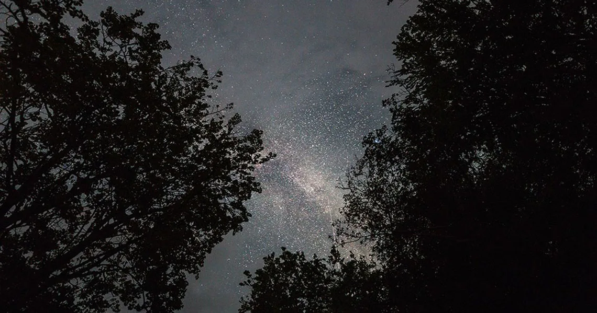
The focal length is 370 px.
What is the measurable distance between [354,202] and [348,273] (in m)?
2.97

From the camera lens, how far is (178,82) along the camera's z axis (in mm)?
11539

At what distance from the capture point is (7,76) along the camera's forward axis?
23.9ft

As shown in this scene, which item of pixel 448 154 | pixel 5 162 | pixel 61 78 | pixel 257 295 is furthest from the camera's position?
pixel 257 295

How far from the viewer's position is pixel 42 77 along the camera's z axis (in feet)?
25.3

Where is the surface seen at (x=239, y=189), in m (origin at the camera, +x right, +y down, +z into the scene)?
(-1.90, 1.05, 11.73)

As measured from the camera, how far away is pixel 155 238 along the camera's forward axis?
9734 mm

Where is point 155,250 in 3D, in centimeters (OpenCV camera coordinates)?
(-401, 264, 1029)

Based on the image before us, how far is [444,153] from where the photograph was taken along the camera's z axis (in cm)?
1135

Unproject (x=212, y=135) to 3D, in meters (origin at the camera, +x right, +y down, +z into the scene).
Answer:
(-2.80, -0.70, 11.94)

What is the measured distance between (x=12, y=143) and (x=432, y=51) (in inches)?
440

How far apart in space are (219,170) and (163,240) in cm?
274

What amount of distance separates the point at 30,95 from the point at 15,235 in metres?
4.26

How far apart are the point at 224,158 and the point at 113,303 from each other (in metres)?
5.83

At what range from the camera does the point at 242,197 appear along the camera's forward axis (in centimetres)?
1175

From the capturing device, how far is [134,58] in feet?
32.9

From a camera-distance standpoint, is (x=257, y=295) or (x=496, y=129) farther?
(x=257, y=295)

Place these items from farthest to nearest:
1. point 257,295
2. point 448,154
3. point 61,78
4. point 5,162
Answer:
1. point 257,295
2. point 448,154
3. point 5,162
4. point 61,78

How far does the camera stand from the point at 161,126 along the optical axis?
10.3m

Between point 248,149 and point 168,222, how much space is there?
348 cm

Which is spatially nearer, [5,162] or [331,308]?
[5,162]

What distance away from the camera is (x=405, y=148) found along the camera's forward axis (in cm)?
1273

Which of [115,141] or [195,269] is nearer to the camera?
[115,141]
